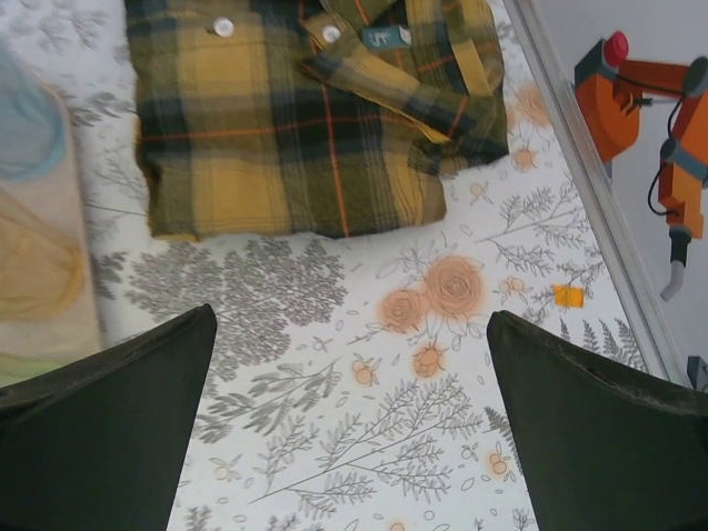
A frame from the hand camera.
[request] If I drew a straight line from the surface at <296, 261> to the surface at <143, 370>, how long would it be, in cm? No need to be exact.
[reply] 21 cm
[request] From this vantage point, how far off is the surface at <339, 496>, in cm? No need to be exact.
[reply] 28 cm
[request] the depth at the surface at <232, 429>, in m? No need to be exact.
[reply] 0.28 m
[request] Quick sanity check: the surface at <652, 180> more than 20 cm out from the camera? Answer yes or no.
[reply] yes
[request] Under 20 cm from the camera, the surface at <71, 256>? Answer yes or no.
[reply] no
